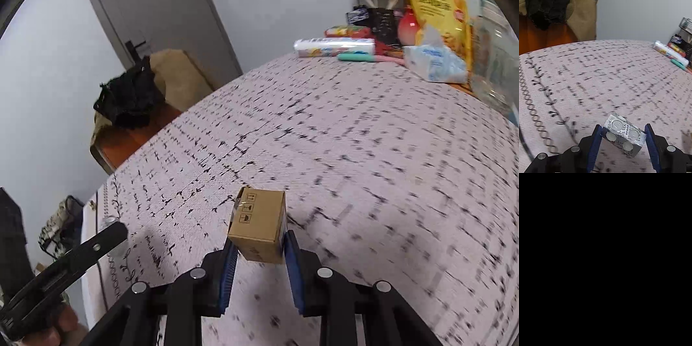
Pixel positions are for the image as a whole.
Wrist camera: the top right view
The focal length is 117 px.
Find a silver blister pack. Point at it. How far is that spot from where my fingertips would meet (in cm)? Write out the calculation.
Where the fingertips would meet: at (622, 128), depth ≈ 13.1 cm
Silver blister pack: at (625, 137), depth ≈ 10.2 cm
Ahead = object depth − fingertip depth = 10.2 − 13.1 = -2.9 cm
Right of the fingertips ≈ 0.3 cm
Down from the fingertips ≈ 0.2 cm
Distance = √(ahead² + right² + down²) = √((-2.9)² + 0.3² + 0.2²) = 2.9 cm
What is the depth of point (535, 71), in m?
0.178
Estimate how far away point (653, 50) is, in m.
0.520
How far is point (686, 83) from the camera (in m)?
0.416
